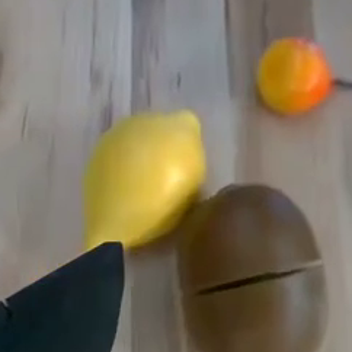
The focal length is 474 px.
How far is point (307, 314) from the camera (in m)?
0.154
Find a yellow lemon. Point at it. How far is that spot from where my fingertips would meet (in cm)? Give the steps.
Where the fingertips would meet: at (265, 257), depth: about 10.9 cm
Yellow lemon: at (141, 176), depth: about 16.2 cm
Ahead = object depth - fingertip depth = 16.2 - 10.9 = 5.3 cm
Right of the fingertips: about -3.7 cm
Down from the fingertips: about -1.9 cm
Distance = sqrt(ahead^2 + right^2 + down^2) = sqrt(5.3^2 + (-3.7)^2 + (-1.9)^2) = 6.7 cm
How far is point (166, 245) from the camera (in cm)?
19.6
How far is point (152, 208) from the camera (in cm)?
16.4
